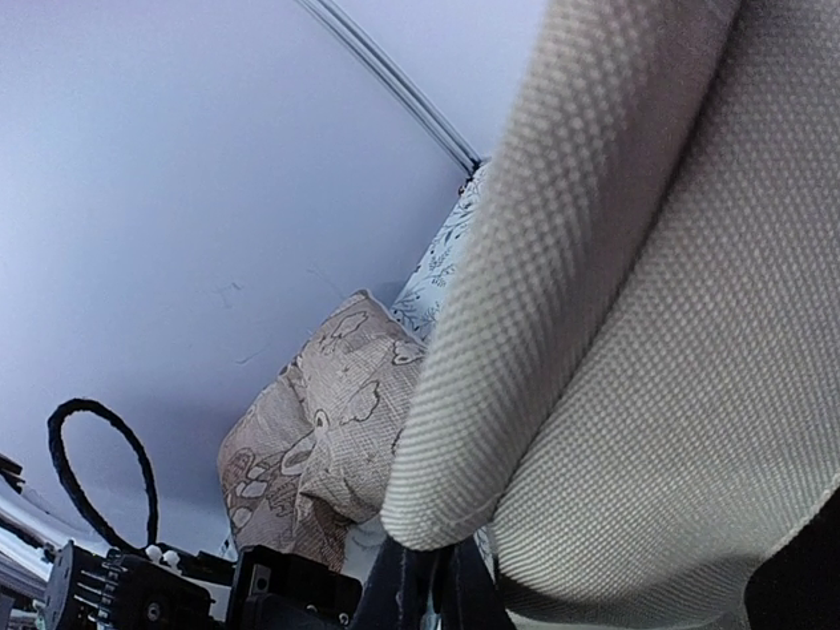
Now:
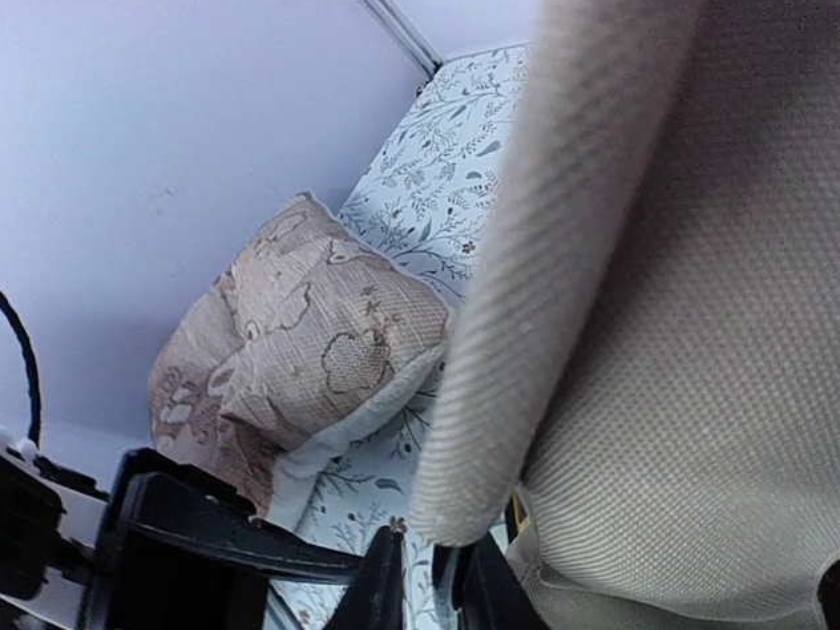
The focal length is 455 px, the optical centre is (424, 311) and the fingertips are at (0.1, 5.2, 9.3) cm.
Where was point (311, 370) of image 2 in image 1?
[383, 456]
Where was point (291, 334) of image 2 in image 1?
[364, 425]
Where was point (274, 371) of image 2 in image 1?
[350, 457]
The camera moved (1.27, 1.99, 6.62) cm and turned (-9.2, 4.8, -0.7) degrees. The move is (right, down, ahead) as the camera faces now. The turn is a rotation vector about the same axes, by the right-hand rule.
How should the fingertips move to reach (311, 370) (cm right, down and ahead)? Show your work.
In image 1: (383, 456)
Lens distortion: small
With the camera's turn undone = (383, 456) rotated by (9.2, -4.8, 0.7) degrees = (345, 379)
Parallax in x = 345 − 311 = 34 px
Pixels from centre = 345 − 424 = -79 px
Depth = (focal length × move right − pixels from centre × move ahead) / parallax = (455 × 1.27 − (-79) × 6.62) / 34 = (577.85 − (-522.98)) / 34 = 1100.83 / 34 = 32.4 cm
Right of the camera ≈ -8.3 cm
Down from the camera ≈ 4.3 cm
Offset = (right, down, depth) − fingertips = (-8.3, 4.3, 32.4) − (0.1, 5.2, 9.3) = (-8.4, -0.9, 23.1) cm
Is that point where the fingertips would close? no
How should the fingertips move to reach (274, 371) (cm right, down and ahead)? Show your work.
In image 1: (350, 457)
Lens distortion: too large to triangulate
Depth ≈ 32.8 cm
Right of the camera ≈ -11.3 cm
Down from the camera ≈ 4.5 cm
Offset = (right, down, depth) − fingertips = (-11.3, 4.5, 32.8) − (0.1, 5.2, 9.3) = (-11.4, -0.7, 23.5) cm
Is that point where the fingertips would close? no
